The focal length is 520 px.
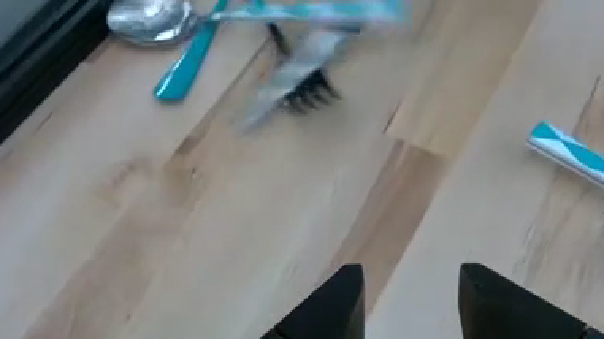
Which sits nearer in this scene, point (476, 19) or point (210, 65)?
point (476, 19)

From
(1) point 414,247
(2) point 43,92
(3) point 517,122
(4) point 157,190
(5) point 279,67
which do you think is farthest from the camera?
(2) point 43,92

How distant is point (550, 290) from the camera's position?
19.9cm

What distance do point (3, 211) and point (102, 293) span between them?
7.9 centimetres

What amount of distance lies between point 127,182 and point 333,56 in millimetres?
129

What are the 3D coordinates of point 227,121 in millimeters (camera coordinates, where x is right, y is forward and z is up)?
(-39, 282, 25)

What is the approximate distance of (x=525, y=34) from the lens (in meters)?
0.272

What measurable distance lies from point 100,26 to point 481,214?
0.829 ft

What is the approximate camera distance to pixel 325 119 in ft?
0.882

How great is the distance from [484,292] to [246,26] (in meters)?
0.262

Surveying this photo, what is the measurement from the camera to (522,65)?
0.857ft

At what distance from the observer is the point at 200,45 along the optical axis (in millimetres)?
315

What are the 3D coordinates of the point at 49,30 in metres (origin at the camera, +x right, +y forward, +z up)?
(-0.145, 0.322, 0.080)

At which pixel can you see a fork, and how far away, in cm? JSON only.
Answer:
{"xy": [314, 67], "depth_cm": 28.8}

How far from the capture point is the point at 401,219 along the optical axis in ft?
0.756

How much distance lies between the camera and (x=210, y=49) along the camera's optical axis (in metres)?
0.312

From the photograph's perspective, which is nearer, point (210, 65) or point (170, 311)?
point (170, 311)

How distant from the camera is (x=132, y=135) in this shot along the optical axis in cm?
29.0
